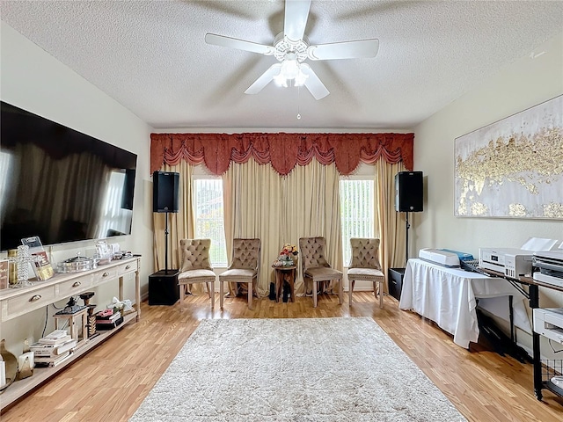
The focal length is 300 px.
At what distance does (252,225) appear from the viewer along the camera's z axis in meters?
5.16

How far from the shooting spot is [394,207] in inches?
205

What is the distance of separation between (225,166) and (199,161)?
0.46 metres

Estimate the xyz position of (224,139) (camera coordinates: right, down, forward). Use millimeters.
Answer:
(-963, -1217, 5160)

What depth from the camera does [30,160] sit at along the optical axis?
247 cm

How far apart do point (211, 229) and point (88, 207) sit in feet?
7.38

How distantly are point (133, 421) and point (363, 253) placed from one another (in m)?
3.71

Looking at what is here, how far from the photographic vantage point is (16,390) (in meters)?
2.10

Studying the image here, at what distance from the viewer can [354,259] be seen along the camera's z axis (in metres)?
4.82

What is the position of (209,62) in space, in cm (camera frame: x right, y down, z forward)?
(-70, -145, 297)

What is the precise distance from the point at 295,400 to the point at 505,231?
264cm

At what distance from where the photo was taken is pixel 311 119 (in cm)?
471

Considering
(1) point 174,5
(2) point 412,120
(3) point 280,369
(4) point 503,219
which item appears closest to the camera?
(1) point 174,5

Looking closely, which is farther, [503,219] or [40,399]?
[503,219]

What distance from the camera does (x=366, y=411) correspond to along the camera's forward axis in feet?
6.64

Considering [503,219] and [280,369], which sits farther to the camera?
[503,219]

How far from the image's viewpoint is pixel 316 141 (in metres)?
5.20

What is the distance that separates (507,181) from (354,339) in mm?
2231

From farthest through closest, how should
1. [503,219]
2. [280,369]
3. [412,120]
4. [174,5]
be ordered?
[412,120], [503,219], [280,369], [174,5]

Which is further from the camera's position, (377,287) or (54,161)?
(377,287)

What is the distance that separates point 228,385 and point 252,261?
254cm

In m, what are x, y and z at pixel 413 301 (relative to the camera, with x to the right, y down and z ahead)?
(1.74, 1.20, 3.99)

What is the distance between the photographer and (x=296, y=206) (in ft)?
17.0
